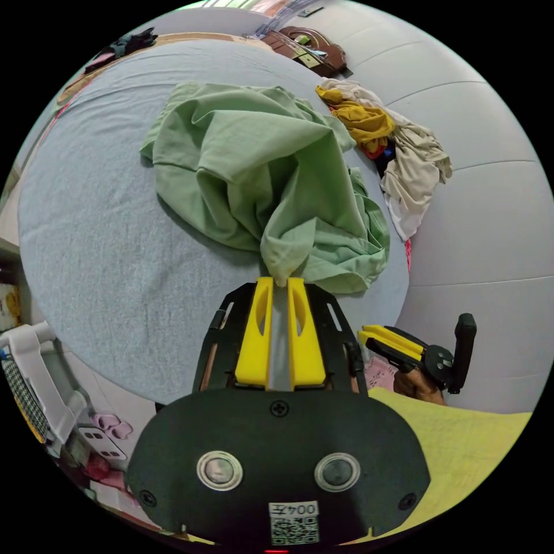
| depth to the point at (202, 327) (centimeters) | 14 |
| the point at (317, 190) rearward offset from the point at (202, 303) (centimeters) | 3 |
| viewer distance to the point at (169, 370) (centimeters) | 12 |
